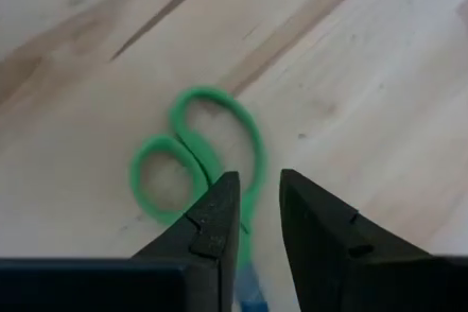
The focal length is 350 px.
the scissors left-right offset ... 1.0 in left
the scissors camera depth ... 5.6 in
